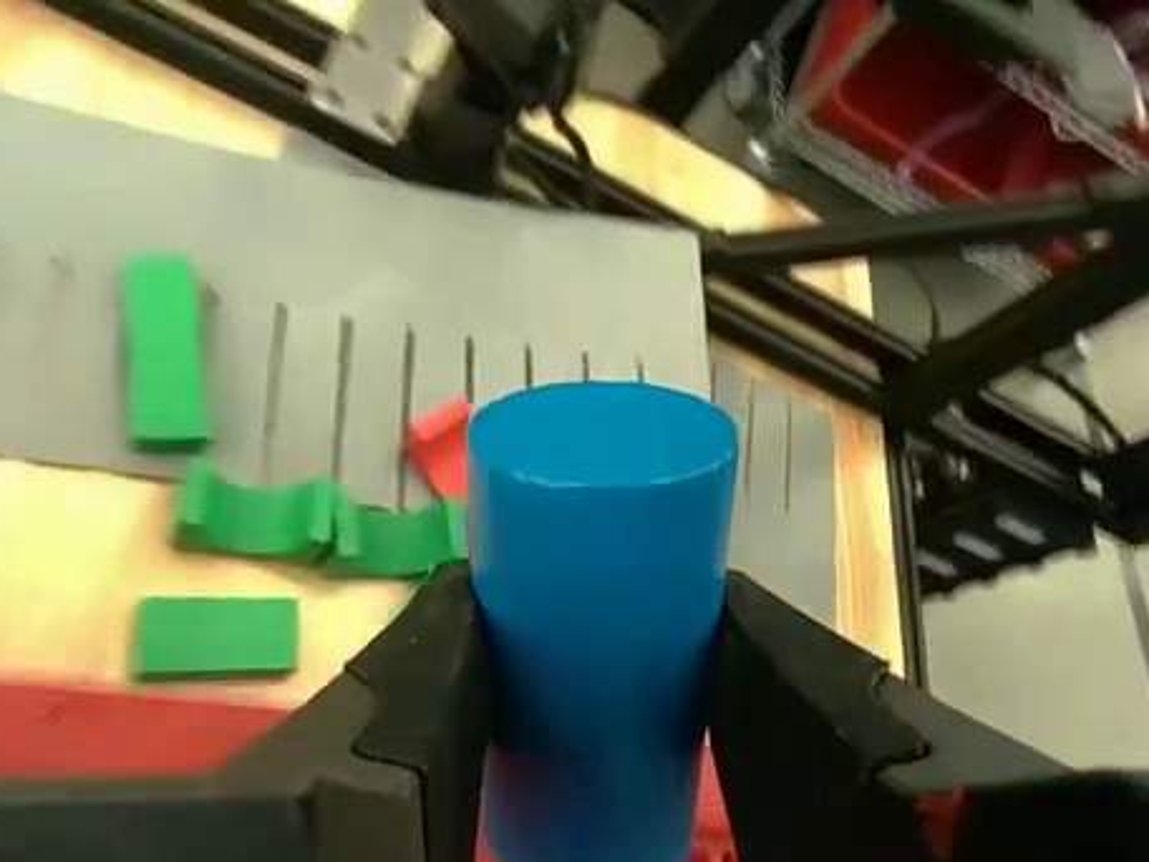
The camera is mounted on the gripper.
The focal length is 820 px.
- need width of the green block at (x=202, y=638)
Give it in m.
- Around 0.030 metres.
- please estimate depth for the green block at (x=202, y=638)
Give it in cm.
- Around 31.7 centimetres.
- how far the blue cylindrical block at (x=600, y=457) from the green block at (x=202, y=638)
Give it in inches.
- Around 10.9 inches.
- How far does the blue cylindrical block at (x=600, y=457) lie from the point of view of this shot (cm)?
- Around 8.2 centimetres.
